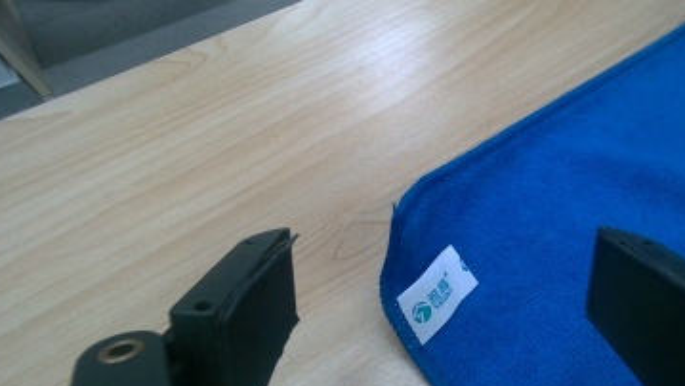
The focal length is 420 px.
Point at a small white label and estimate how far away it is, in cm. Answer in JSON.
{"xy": [432, 299], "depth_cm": 15.8}
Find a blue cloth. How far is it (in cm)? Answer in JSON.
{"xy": [659, 155], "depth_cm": 20.4}
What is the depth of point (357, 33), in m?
0.267
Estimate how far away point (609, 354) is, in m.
0.155
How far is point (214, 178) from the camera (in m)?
0.204
